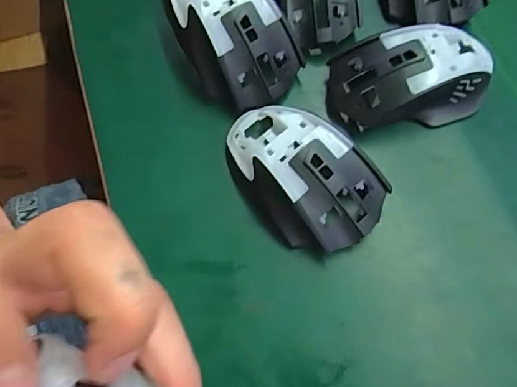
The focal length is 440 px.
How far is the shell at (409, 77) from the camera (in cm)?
30.3
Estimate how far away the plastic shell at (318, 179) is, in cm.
28.6
